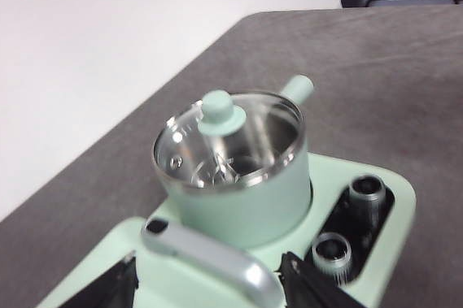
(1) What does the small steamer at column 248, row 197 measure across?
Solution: about 0.143 meters
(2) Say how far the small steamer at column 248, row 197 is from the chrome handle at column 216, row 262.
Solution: about 0.068 meters
